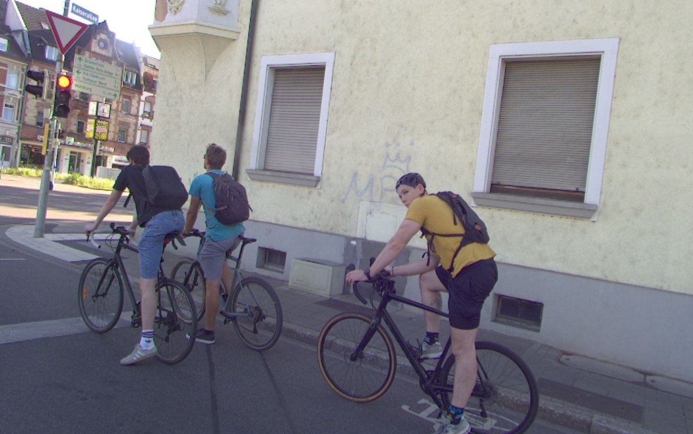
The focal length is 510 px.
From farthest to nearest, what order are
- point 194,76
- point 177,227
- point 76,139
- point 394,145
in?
1. point 76,139
2. point 194,76
3. point 394,145
4. point 177,227

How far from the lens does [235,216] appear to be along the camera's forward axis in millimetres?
4927

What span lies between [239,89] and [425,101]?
365 cm

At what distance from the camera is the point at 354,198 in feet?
25.6

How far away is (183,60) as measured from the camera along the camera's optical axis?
974 cm

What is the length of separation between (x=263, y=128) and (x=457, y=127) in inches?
138

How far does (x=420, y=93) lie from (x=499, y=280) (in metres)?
4.29

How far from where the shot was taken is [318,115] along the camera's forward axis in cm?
840

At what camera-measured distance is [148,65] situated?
7400 centimetres

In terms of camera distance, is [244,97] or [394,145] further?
[244,97]

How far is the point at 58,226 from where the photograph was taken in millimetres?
12123

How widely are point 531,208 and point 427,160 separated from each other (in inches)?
62.2

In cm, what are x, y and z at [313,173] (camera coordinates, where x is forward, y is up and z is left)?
(837, 68, 52)

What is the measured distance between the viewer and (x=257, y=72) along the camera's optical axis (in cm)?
892

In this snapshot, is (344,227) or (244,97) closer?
(344,227)

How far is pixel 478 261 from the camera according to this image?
349cm

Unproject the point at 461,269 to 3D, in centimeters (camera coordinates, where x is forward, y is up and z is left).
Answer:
(354, -35, -79)

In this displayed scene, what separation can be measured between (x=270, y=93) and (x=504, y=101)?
4.06m

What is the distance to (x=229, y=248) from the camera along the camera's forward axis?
16.5 feet

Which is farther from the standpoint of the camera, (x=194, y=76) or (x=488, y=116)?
(x=194, y=76)

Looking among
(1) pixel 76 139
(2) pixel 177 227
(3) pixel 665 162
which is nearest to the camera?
(2) pixel 177 227

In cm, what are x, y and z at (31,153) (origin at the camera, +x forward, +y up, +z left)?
(5797, 683, 3539)

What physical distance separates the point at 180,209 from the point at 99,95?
25.3ft
